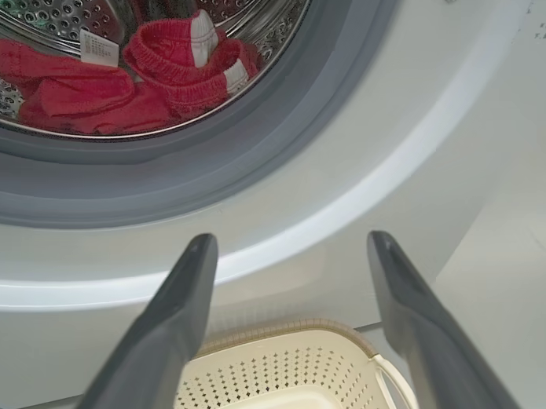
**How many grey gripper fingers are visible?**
Two fingers

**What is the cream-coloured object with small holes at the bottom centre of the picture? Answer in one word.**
Basket

**How much distance separates the camera from the basket at (x=285, y=331)? A rough figure will do. Tell me briefly.**
Depth: 0.38m.

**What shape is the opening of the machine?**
Round

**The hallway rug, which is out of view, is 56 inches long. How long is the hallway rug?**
56 inches

